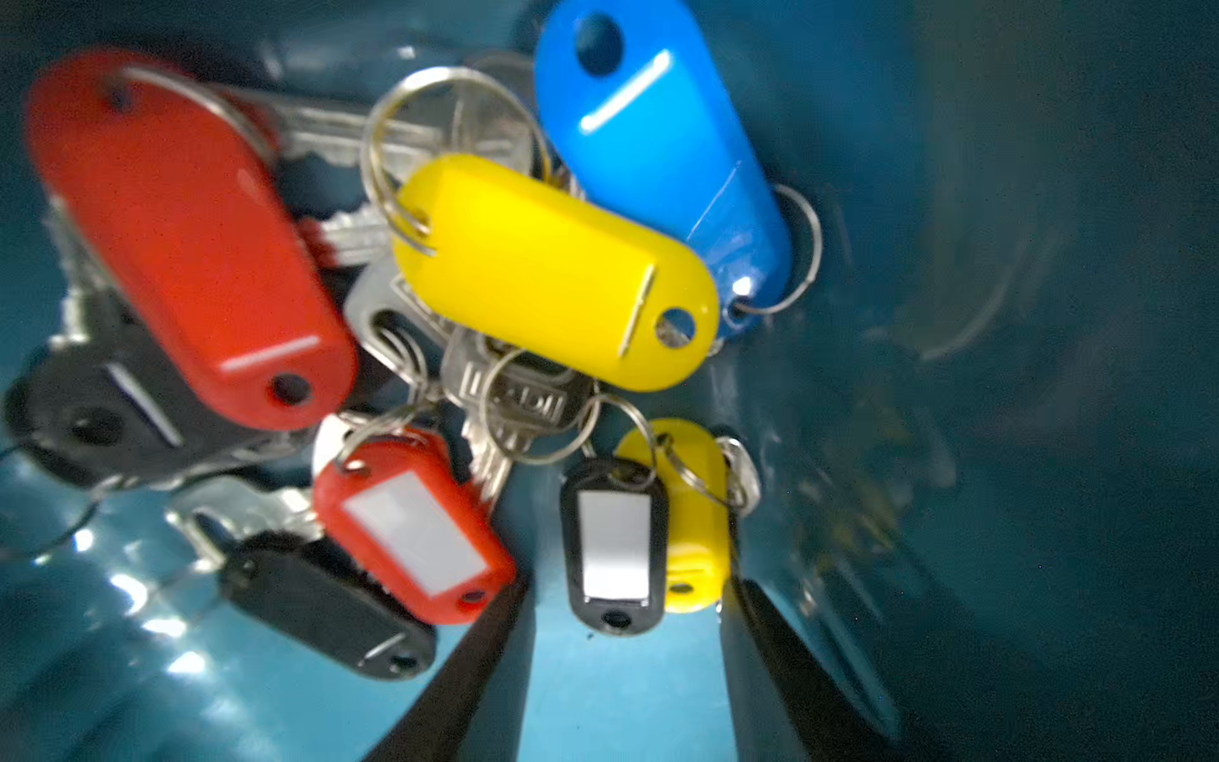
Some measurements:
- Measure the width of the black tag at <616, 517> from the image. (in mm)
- Close to 19 mm.
